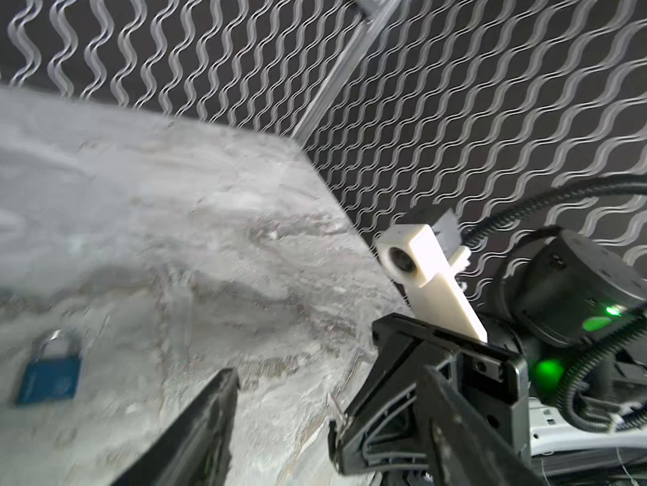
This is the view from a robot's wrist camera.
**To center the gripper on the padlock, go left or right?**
Left

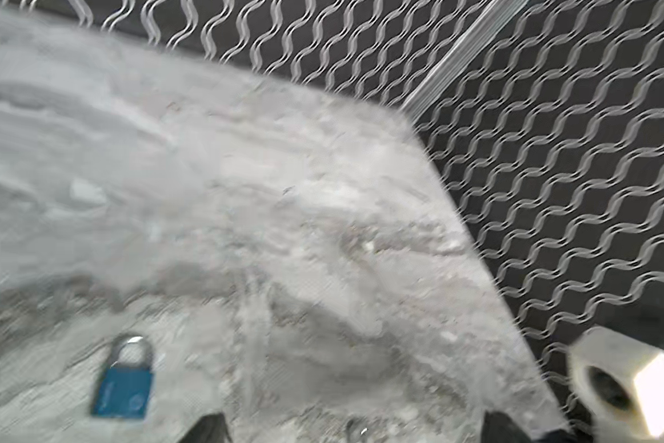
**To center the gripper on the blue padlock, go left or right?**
Left

